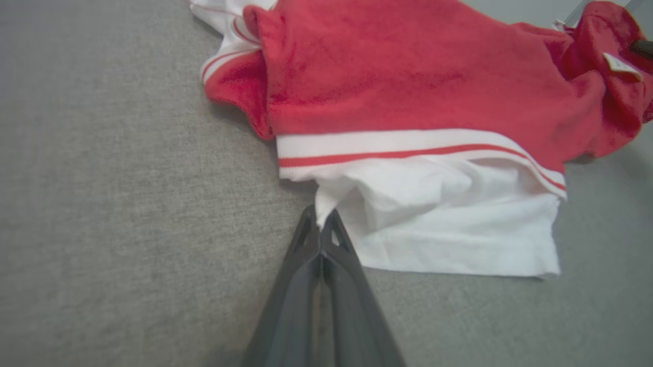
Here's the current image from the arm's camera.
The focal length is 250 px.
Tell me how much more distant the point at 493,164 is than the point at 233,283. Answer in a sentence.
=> The distance from the camera to the point at 493,164 exceeds that to the point at 233,283 by 3.4 cm.
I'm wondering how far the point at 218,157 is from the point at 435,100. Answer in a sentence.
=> The Euclidean distance from the point at 435,100 to the point at 218,157 measures 10.4 cm.
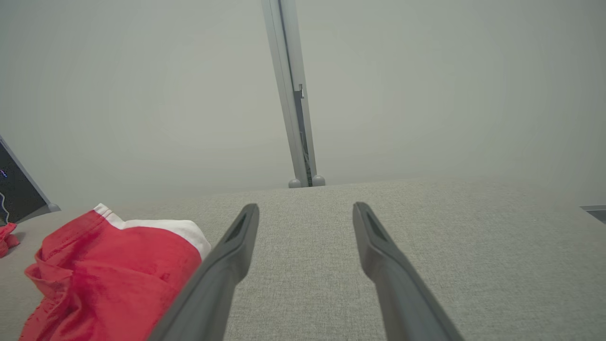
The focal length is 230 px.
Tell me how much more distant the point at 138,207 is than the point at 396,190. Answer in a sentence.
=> The distance from the camera to the point at 138,207 exceeds that to the point at 396,190 by 8.1 cm.
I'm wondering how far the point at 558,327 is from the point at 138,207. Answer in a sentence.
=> The Euclidean distance from the point at 138,207 to the point at 558,327 measures 58.4 cm.
